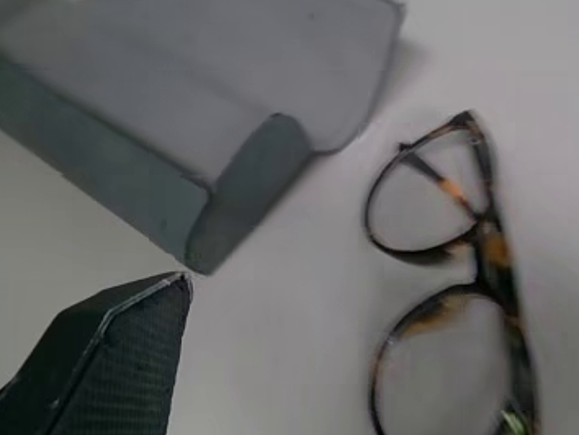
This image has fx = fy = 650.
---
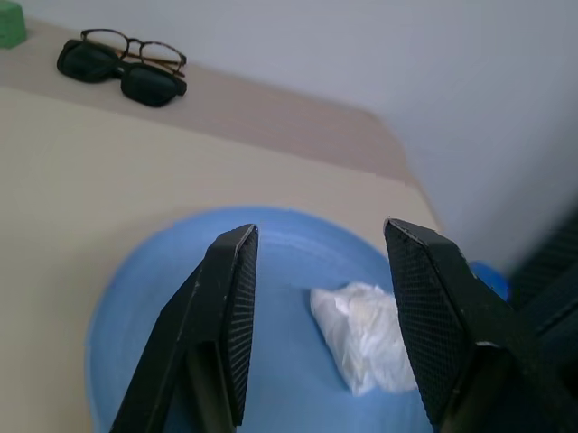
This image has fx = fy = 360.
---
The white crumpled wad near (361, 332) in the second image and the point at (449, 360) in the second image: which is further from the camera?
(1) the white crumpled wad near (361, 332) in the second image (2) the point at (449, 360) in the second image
(1) the white crumpled wad near (361, 332) in the second image
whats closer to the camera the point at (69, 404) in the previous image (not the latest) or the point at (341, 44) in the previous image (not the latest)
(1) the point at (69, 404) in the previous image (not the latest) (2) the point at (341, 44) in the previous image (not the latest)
(1) the point at (69, 404) in the previous image (not the latest)
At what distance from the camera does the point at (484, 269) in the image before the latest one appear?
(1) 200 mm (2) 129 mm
(1) 200 mm
